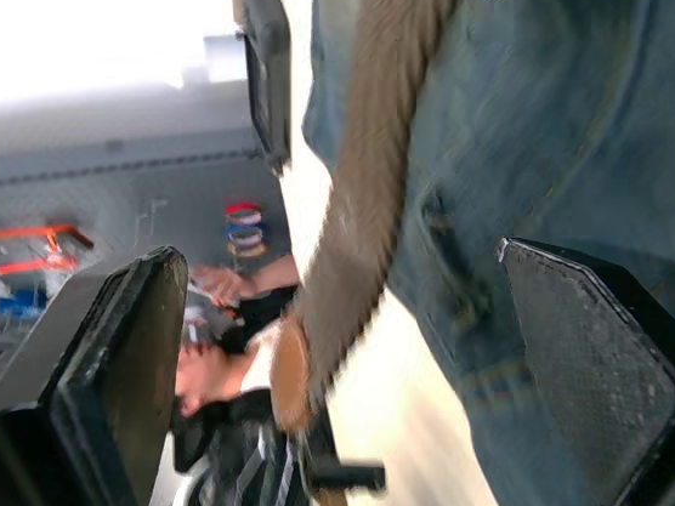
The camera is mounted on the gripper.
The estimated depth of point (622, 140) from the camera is 98 millimeters.
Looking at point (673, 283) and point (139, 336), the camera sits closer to point (139, 336).
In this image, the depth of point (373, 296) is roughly 98 millimeters.
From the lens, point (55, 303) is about 67 millimeters away.
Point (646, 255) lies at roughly 96 millimeters from the camera.
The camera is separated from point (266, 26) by 483 millimeters.
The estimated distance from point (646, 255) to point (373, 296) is 56 millimeters.
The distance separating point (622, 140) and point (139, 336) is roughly 99 millimeters.
